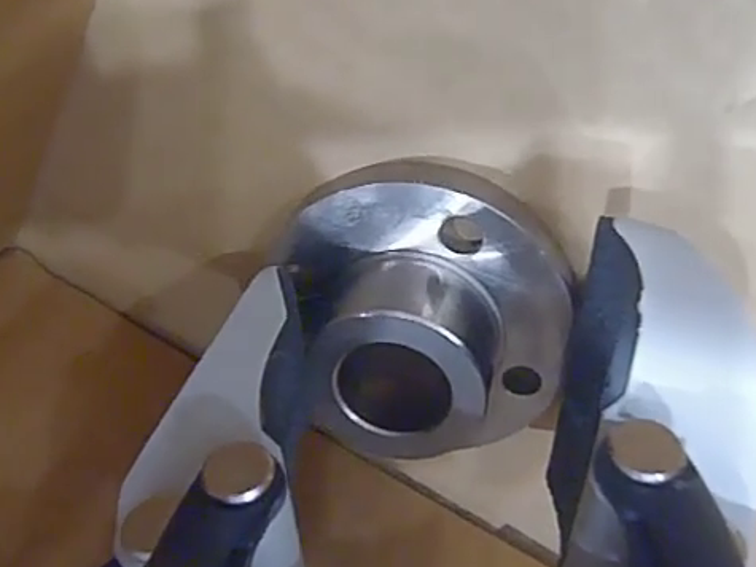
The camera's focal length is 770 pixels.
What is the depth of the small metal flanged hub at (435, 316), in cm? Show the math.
Physical span ≈ 4.6 cm
Edge pixels: (395, 163), (469, 445)
Apparent span = √((469 − 395)² + (445 − 163)²) = 292 px
Distance from the camera = focal length × physical span / apparent span = 770 × 4.6 / 292 = 12.1 cm
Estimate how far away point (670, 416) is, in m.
0.098
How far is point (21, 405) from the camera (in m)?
0.122
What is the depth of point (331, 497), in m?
0.146
